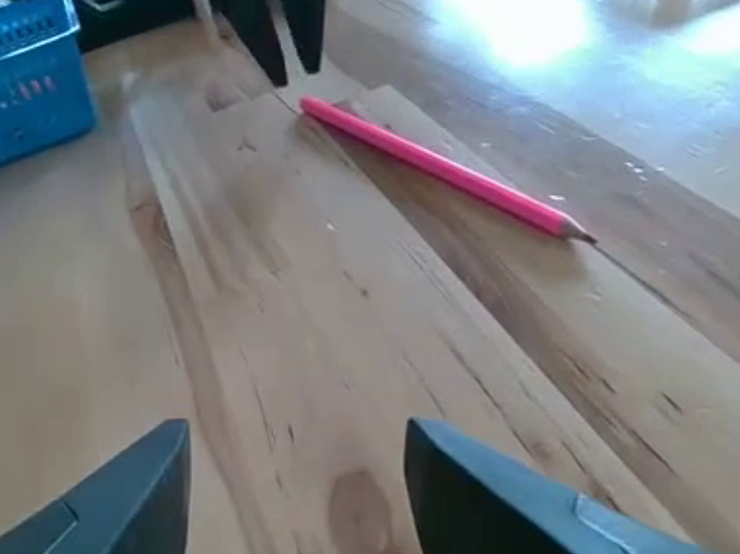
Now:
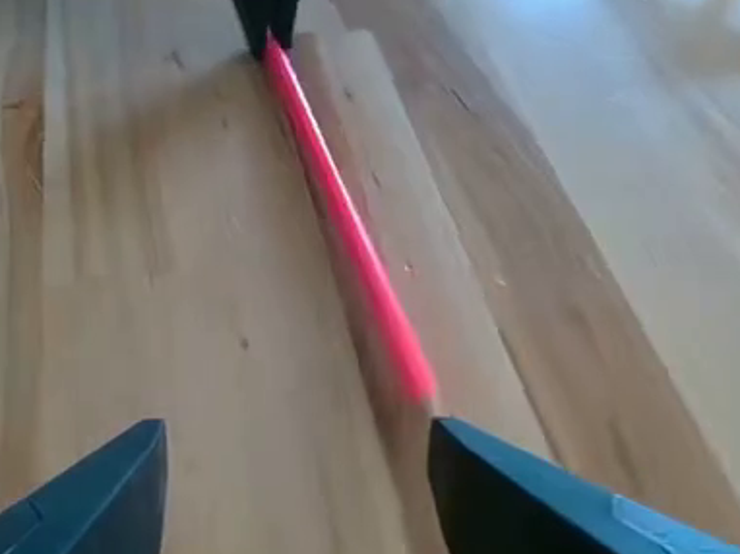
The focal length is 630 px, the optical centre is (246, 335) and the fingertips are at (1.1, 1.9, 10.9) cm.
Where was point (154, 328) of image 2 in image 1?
[289, 306]
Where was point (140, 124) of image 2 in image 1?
[234, 190]
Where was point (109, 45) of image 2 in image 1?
[195, 154]
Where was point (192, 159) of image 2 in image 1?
[281, 198]
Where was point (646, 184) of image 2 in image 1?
[659, 107]
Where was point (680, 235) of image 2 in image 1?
[707, 129]
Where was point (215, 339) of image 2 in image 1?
[340, 298]
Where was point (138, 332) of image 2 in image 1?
[278, 312]
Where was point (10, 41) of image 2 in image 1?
[123, 174]
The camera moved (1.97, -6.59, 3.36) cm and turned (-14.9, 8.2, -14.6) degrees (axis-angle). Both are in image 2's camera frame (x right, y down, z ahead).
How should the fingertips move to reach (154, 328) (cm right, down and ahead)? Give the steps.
Match in image 1: (289, 306)
Lens distortion: small
With the camera's turn undone = (289, 306) rotated by (14.9, -8.2, 14.6) degrees = (227, 138)
Disparity in y = 138 - 328 = -190 px
Pixels from centre = 138 - 335 = -197 px
Depth = (focal length * move down - pixels from centre * move ahead) / disparity = (630 * (-6.59) - (-197) * 3.36) / (-190) = (-4151.7 - (-661.92)) / (-190) = -3489.78 / (-190) = 18.4 cm
Right of the camera = (x - centre x) * depth / focal length = (154 - 246) * 18.4 / 630 = -2.7 cm
Down from the camera = (y - centre y) * depth / focal length = (328 - 335) * 18.4 / 630 = -0.2 cm
From the fingertips = (right, down, depth) - fingertips = (-2.7, -0.2, 18.4) - (1.1, 1.9, 10.9) = (-3.8, -2.1, 7.5) cm
If I closed now, would that point be between the fingertips? no
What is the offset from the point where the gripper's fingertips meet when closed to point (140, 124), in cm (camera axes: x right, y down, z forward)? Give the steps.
Match in image 1: (234, 190)
Lens distortion: small
With the camera's turn undone = (234, 190) rotated by (14.9, -8.2, 14.6) degrees = (201, -9)
Disparity in y = -9 - 124 = -133 px
Pixels from centre = -9 - 335 = -344 px
Depth = (focal length * move down - pixels from centre * move ahead) / disparity = (630 * (-6.59) - (-344) * 3.36) / (-133) = (-4151.7 - (-1155.84)) / (-133) = -2995.86 / (-133) = 22.5 cm
Right of the camera = (x - centre x) * depth / focal length = (140 - 246) * 22.5 / 630 = -3.8 cm
Down from the camera = (y - centre y) * depth / focal length = (124 - 335) * 22.5 / 630 = -7.5 cm
From the fingertips = (right, down, depth) - fingertips = (-3.8, -7.5, 22.5) - (1.1, 1.9, 10.9) = (-4.9, -9.4, 11.6) cm
If I closed now, would that point be between the fingertips? no
